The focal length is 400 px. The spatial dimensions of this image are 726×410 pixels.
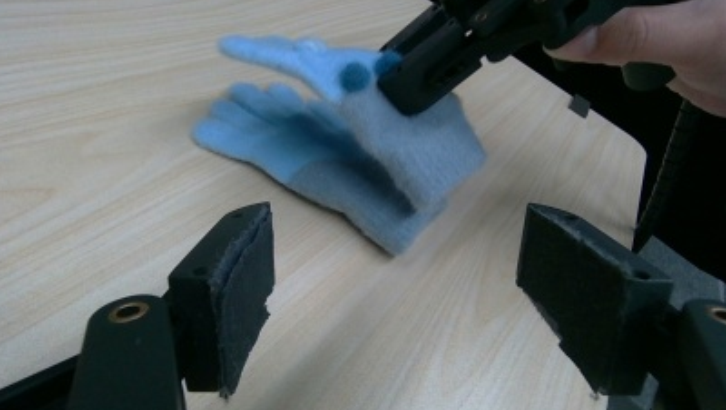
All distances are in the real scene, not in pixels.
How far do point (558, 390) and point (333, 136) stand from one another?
16.7cm

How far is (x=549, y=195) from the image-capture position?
28.5 centimetres

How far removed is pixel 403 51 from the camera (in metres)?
0.17

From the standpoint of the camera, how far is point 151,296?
0.07m

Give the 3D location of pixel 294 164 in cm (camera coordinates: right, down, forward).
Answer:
(-3.4, -2.0, 19.6)

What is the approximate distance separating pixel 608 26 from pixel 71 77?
0.24m

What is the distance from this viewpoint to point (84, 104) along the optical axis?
0.19m

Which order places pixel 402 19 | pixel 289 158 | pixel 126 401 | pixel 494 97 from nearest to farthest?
1. pixel 126 401
2. pixel 289 158
3. pixel 494 97
4. pixel 402 19

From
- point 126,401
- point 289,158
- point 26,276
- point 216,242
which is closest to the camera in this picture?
point 126,401

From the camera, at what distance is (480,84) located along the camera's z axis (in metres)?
0.37

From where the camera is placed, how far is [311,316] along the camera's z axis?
0.16m

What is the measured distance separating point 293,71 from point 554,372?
178 mm

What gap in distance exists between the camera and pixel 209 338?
0.07m

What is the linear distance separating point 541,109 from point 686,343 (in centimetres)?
36.1

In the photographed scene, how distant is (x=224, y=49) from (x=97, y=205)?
0.08 metres

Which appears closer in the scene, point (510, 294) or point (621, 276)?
point (621, 276)

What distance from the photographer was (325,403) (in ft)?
0.46

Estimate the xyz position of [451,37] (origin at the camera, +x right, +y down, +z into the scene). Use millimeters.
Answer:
(34, -65, 151)

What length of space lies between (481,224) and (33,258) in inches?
8.33

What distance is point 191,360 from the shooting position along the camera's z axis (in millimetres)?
70

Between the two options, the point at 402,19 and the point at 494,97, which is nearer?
the point at 494,97

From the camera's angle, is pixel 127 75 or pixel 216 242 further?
pixel 127 75

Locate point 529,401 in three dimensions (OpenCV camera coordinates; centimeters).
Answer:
(7.1, 8.5, 16.8)
